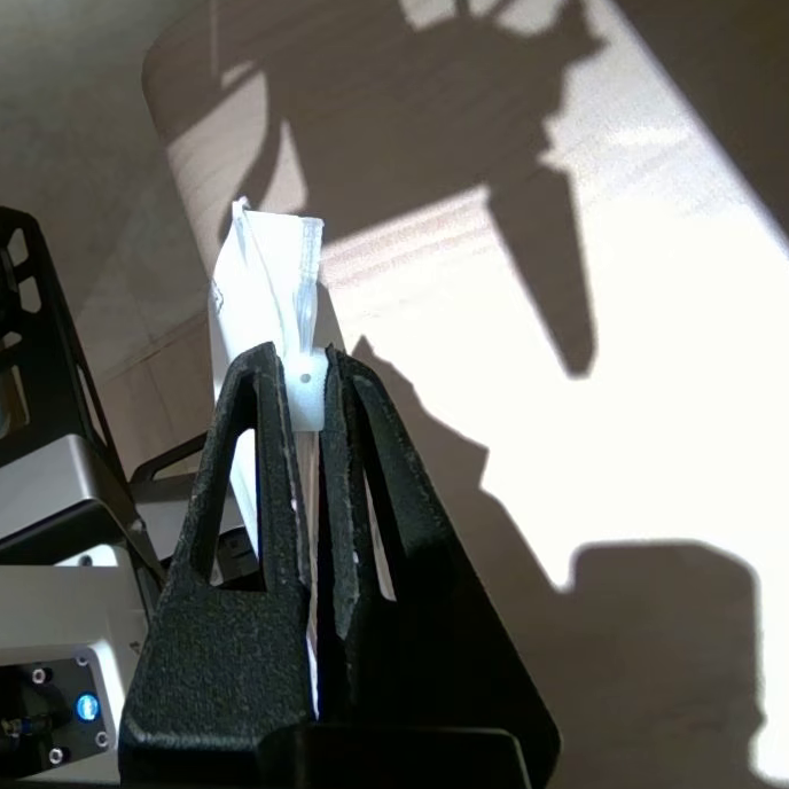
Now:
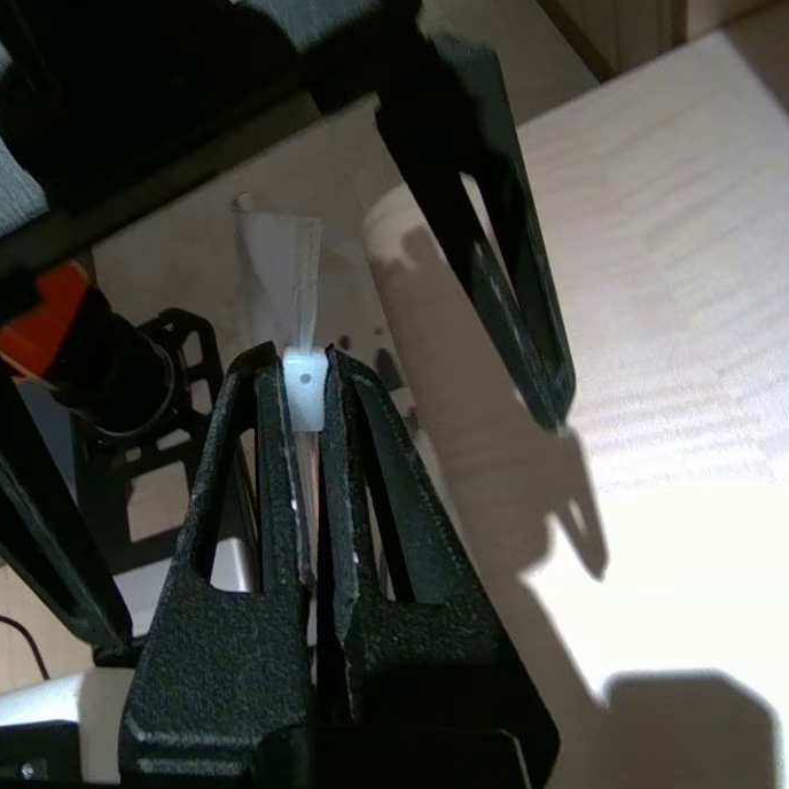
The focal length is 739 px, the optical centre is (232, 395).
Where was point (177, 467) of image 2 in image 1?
[12, 372]
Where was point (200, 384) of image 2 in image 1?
[28, 283]
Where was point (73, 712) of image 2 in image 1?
out of view
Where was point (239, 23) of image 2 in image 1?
out of view
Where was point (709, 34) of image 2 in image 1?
out of view
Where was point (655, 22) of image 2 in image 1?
out of view
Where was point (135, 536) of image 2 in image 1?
out of view
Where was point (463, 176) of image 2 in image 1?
moved
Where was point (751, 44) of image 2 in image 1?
out of view
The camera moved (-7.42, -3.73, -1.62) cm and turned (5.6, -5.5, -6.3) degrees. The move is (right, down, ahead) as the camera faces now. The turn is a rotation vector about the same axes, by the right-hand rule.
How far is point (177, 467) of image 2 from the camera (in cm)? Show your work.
Match in image 1: (12, 372)
Lens distortion: small
Without the rotation = (12, 372) rotated by (-5.6, 5.5, 6.3) degrees = (87, 424)
Parallax in x = 87 - 177 = -90 px
Pixels from centre = 87 - 232 = -145 px
Depth = (focal length × move right - pixels from centre × move ahead) / parallax = (739 × (-7.42) - (-145) × (-1.62)) / (-90) = (-5483.38 - 234.9) / (-90) = -5718.28 / (-90) = 63.5 cm
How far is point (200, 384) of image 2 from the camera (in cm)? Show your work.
Match in image 1: (28, 283)
Lens distortion: small
Without the rotation = (28, 283) rotated by (-5.6, 5.5, 6.3) degrees = (113, 340)
Parallax in x = 113 - 200 = -87 px
Pixels from centre = 113 - 232 = -119 px
Depth = (focal length × move right - pixels from centre × move ahead) / parallax = (739 × (-7.42) - (-119) × (-1.62)) / (-87) = (-5483.38 - 192.78) / (-87) = -5676.16 / (-87) = 65.2 cm
